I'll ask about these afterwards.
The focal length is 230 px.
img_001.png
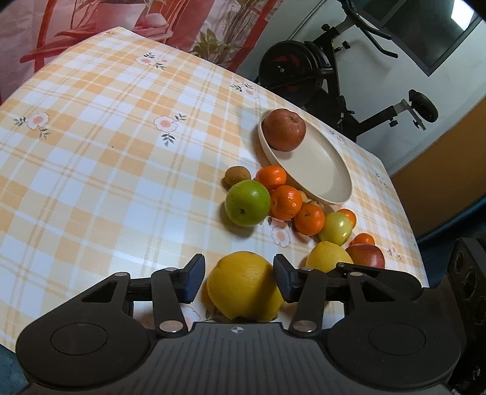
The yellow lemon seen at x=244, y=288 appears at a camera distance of 0.15 metres.
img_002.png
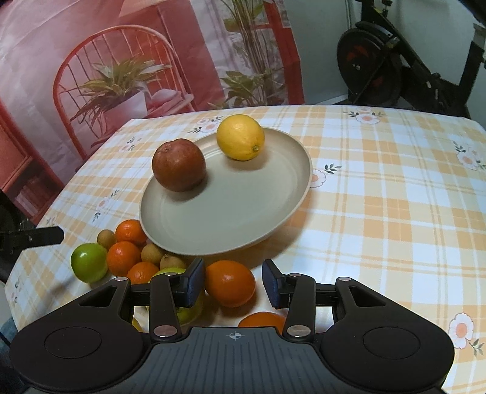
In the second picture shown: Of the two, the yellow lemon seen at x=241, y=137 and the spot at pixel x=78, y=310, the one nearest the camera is the spot at pixel x=78, y=310.
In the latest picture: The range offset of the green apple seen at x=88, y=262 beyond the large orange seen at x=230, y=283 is 0.05 metres.
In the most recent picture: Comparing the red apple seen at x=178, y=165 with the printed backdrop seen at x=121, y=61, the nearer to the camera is the red apple.
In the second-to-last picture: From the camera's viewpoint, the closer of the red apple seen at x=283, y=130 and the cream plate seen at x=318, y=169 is the red apple.
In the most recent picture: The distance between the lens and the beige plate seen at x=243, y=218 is 0.22 metres.
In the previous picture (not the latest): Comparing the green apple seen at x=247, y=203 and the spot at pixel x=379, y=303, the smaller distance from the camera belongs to the spot at pixel x=379, y=303.
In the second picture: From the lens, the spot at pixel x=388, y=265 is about 0.15 metres away.
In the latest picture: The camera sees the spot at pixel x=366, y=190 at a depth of 0.20 metres.
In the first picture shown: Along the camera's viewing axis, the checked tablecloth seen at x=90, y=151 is 0.19 metres out.
